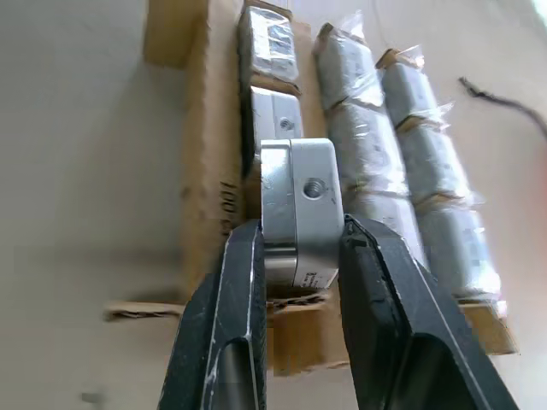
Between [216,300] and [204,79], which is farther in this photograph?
[204,79]

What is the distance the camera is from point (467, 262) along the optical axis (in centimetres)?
14.8

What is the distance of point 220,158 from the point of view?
0.132 meters

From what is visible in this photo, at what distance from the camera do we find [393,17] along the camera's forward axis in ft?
1.030

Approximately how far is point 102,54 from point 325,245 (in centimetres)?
15.8

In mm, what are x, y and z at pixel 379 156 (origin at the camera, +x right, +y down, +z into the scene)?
(49, -21, 151)

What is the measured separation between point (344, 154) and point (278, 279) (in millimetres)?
79

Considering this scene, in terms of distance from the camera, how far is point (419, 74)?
20.1 centimetres

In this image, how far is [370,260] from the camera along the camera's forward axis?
71 mm

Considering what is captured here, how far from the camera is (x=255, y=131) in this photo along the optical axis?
0.132 metres

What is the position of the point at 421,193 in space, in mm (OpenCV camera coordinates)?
(76, -5, 168)

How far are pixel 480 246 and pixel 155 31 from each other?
0.622 ft

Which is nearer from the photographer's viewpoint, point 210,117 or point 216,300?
point 216,300

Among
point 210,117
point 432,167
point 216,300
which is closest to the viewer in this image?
point 216,300

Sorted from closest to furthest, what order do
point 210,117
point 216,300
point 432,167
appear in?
point 216,300
point 210,117
point 432,167

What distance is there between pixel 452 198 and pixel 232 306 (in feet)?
0.466

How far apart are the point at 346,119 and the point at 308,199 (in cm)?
8.2

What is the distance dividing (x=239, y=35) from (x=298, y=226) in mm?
120

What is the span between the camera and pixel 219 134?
0.450 ft

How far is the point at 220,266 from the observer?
0.236 ft

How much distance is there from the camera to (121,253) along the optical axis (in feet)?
0.448

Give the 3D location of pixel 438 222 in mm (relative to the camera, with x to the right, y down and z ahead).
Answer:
(79, 9, 158)

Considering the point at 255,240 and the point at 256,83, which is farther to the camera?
the point at 256,83
